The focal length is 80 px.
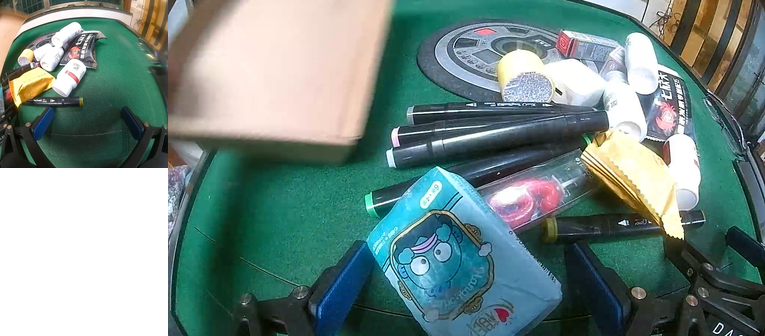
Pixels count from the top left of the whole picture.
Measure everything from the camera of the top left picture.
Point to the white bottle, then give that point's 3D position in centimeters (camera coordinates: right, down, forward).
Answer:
(70,76), at (-2.0, -1.1, 11.7)

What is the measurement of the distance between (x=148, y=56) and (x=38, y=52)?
13.39 inches

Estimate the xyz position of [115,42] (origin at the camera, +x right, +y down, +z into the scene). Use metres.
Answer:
(0.101, -0.138, 0.225)

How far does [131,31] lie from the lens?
0.308 metres

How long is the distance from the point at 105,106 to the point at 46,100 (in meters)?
0.093

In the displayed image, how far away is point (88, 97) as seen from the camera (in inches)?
5.06

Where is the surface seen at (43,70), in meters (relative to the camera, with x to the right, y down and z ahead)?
(-0.076, -0.024, 0.135)

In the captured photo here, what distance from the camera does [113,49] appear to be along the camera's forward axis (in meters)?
0.202

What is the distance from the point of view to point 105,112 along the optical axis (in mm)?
114

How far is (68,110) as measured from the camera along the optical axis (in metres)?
0.117

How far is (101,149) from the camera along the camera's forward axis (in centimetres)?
8.3

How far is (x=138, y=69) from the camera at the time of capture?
0.524 feet

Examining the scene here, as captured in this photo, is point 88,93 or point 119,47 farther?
point 119,47

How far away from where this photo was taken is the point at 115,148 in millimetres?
81

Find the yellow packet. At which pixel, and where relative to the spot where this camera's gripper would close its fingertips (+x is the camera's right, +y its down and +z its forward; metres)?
(30,82), offset (-0.089, -0.040, -0.025)

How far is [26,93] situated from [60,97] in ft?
0.185

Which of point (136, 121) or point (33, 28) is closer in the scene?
point (136, 121)

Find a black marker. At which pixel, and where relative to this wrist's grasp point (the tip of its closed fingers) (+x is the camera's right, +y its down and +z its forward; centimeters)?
[55,101], offset (-5.1, -1.2, -1.4)

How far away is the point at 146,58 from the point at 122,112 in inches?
7.88

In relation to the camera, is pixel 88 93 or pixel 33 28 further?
pixel 33 28
